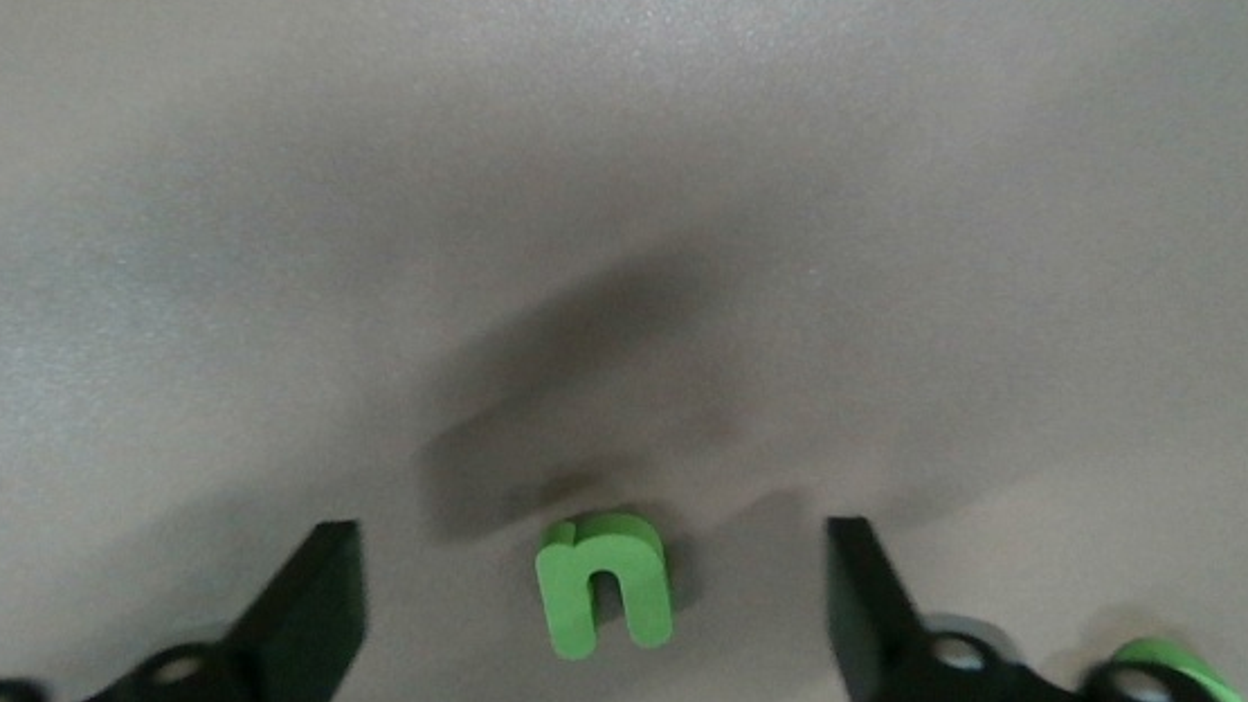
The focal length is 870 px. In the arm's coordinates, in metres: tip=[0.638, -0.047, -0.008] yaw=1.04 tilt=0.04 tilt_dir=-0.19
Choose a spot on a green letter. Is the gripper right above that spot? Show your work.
Green letter: at (619, 545)
Spot straight below the gripper: (595, 538)
Offset right in the image ≈ 0.005 m
Offset up in the image ≈ 0.003 m
Image right, in the arm's axes = (cos(yaw), sin(yaw)) = (cos(1.04), sin(1.04)) = (0.506, 0.862)
Image up, in the arm's axes = (-sin(yaw), cos(yaw)) = (-0.862, 0.506)
Move = offset right × image right + offset up × image up = 0.005 × (0.506, 0.862) + 0.003 × (-0.862, 0.506) = (0.000, 0.006) m
New position = tip + move = (0.638, -0.047) + (0.000, 0.006) = (0.638, -0.041) m
Length of the move = √(0.000² + 0.006²) = 0.006 m
Lined up (within 0.02 m)? 0.006 < 0.02, so yes
